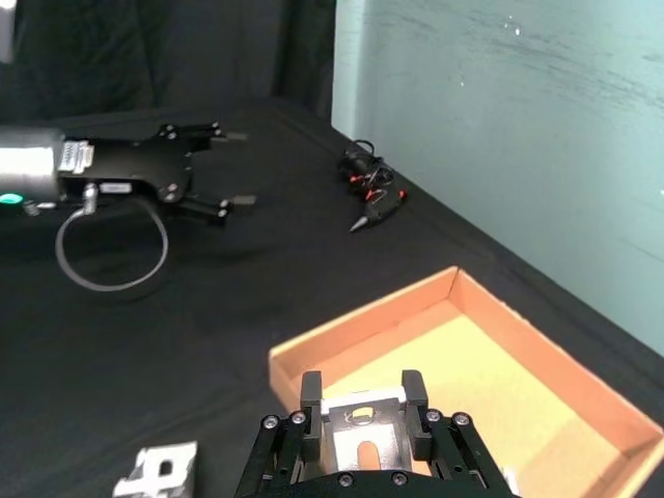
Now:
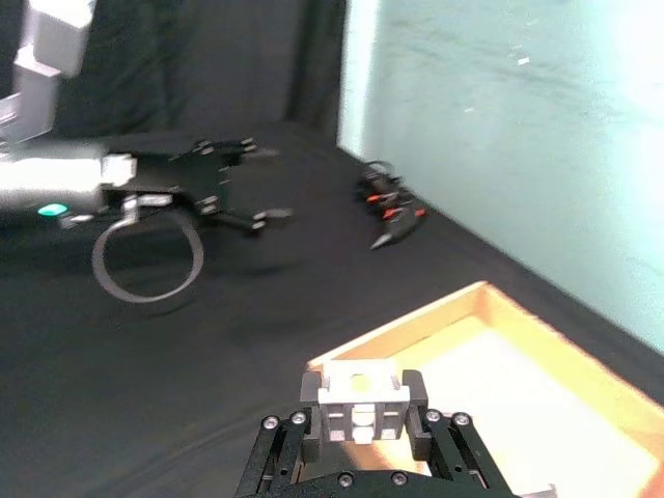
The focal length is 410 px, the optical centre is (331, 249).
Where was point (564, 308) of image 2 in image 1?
[542, 293]
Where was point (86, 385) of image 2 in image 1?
[49, 373]
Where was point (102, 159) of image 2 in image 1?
[56, 147]
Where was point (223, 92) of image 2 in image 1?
[208, 67]
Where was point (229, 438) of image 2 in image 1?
[188, 426]
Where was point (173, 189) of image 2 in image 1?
[134, 177]
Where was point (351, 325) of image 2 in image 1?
[321, 311]
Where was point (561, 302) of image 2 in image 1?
[540, 287]
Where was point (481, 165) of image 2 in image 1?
[474, 142]
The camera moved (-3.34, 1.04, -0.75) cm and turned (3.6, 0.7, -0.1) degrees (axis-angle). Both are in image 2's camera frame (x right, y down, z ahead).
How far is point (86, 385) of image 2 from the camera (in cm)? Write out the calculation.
In image 1: (49, 373)
Lens distortion: small
With the camera's turn undone = (49, 373) rotated by (-3.6, -0.7, 0.1) degrees = (35, 402)
Parallax in x = 35 - 86 = -51 px
Pixels from centre = 35 - 331 = -296 px
Depth = (focal length * move right - pixels from centre * move ahead) / parallax = (410 * (-3.34) - (-296) * (-0.75)) / (-51) = (-1369.4 - 222) / (-51) = -1591.4 / (-51) = 31.2 cm
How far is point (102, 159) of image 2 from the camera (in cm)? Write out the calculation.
In image 1: (56, 147)
Lens distortion: small
With the camera's turn undone = (56, 147) rotated by (-3.6, -0.7, 0.1) degrees = (53, 173)
Parallax in x = 53 - 102 = -49 px
Pixels from centre = 53 - 331 = -278 px
Depth = (focal length * move right - pixels from centre * move ahead) / parallax = (410 * (-3.34) - (-278) * (-0.75)) / (-49) = (-1369.4 - 208.5) / (-49) = -1577.9 / (-49) = 32.2 cm
